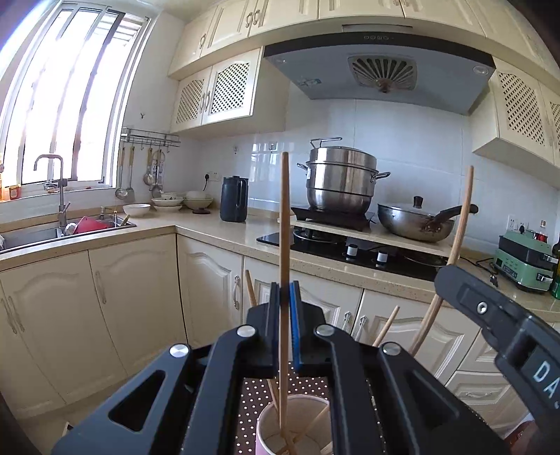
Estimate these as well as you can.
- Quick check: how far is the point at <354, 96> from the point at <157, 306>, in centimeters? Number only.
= 147.8
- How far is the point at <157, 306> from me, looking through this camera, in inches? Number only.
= 34.1
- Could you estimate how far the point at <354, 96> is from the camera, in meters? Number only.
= 0.960
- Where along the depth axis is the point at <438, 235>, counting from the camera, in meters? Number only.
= 0.577
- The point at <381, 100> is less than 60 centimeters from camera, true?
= nope
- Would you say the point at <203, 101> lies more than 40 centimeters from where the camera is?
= yep
